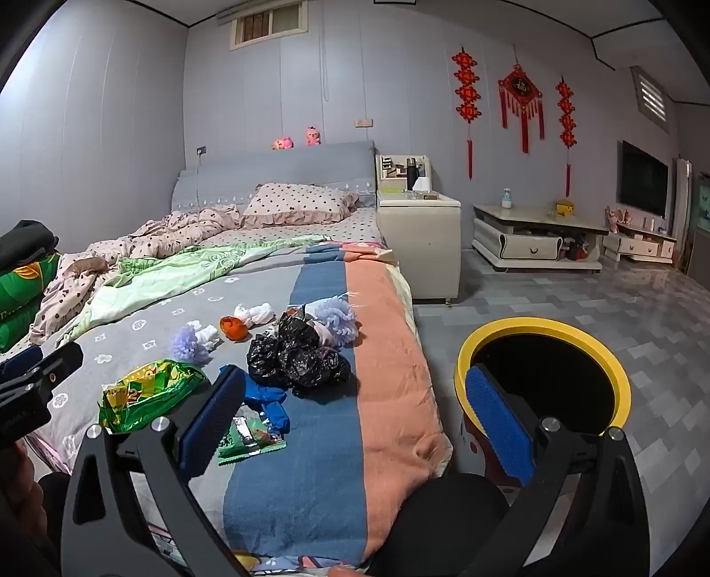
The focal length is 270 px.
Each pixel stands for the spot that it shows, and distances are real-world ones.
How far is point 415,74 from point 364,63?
1.593 feet

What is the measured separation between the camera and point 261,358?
1.105ft

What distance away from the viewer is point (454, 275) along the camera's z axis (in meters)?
1.484

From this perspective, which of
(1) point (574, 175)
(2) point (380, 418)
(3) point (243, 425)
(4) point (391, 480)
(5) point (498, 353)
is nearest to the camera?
(4) point (391, 480)

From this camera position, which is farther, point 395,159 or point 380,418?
point 395,159

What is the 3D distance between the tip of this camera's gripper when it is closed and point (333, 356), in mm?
200

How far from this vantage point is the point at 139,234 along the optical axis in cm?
150.7

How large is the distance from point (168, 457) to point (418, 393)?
330 mm

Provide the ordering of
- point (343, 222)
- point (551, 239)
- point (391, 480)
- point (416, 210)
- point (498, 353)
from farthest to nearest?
point (551, 239)
point (343, 222)
point (416, 210)
point (498, 353)
point (391, 480)

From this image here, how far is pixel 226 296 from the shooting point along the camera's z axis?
66.3 cm

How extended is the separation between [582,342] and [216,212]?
6.907 ft

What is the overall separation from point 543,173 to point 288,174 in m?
2.530

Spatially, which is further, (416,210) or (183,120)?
(183,120)

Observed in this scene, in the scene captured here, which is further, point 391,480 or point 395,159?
point 395,159

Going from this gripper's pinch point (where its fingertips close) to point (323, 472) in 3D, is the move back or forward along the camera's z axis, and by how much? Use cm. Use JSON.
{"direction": "forward", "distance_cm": 7.8}

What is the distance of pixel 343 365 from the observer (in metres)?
0.315

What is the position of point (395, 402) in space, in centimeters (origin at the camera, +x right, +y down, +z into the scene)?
(4.8, 14.0, 31.4)

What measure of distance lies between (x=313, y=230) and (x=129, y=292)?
3.655ft

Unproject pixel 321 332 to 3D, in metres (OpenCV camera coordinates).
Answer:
(-0.054, 0.065, 0.404)

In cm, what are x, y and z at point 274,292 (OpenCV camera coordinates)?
(-20.4, 1.0, 65.6)

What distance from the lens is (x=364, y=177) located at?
2.050 metres

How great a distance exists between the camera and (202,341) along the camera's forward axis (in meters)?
0.436

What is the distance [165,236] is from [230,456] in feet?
6.076

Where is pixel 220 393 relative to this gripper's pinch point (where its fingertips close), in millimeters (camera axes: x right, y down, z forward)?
(-49, 0, -47)

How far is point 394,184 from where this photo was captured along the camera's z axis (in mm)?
2103

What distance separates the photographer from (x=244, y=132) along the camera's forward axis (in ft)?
7.258

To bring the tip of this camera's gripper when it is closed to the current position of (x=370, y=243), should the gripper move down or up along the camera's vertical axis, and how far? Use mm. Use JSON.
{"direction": "up", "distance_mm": 198}
